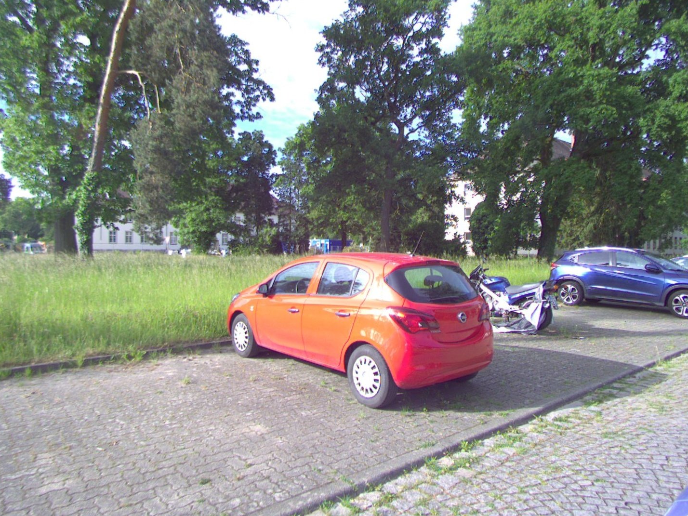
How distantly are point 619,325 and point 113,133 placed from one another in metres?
23.0

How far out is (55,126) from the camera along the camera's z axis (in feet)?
72.9

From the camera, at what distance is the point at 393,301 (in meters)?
4.70

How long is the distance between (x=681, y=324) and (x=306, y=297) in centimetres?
879

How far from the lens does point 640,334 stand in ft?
29.5

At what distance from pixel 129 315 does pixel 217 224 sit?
146ft

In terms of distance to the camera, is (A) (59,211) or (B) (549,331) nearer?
(B) (549,331)

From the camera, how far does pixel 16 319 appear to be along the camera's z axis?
20.6ft

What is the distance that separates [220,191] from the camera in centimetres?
5118

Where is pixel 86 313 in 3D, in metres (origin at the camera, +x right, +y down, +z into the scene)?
(-4.09, 0.86, 7.44)

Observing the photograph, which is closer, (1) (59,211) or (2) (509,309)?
(2) (509,309)

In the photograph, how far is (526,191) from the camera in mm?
32252

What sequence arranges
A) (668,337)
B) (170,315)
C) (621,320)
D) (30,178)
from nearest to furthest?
(170,315) → (668,337) → (621,320) → (30,178)

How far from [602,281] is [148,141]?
17.3 metres

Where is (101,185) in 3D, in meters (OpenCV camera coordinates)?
(-12.94, -3.69, 24.76)

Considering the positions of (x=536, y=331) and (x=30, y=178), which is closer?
(x=536, y=331)

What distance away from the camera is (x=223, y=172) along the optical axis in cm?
5090

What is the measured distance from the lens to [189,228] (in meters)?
48.7

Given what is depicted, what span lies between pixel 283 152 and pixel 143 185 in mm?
32865

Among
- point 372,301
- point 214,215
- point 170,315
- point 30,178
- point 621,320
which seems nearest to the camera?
point 372,301

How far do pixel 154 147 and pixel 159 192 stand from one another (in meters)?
2.11

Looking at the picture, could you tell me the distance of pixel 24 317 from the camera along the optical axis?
21.8 ft

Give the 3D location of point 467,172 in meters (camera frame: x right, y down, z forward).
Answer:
(6.71, -4.50, 26.39)
